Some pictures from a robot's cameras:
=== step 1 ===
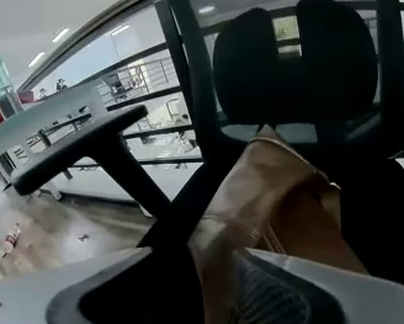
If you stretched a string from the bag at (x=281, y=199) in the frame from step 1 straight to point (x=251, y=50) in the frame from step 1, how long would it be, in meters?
I'd say 0.289 m.
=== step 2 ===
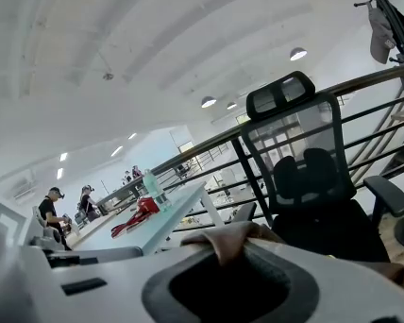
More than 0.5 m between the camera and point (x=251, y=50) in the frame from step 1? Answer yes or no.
No
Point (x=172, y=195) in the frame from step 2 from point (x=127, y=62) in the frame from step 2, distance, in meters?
Around 3.548 m, point to point.
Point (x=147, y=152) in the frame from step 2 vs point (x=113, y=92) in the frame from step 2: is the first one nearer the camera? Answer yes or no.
No
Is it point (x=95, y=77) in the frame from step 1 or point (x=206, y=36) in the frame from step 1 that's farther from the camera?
Point (x=95, y=77) in the frame from step 1 is deeper.
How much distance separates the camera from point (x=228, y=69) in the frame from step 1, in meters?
Depth: 0.364 m.
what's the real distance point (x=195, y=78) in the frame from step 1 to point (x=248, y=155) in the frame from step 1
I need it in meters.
About 0.230 m, straight-line.
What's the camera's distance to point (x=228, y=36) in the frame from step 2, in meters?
3.068 m or so.
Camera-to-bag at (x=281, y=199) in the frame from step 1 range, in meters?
0.217 m from the camera.
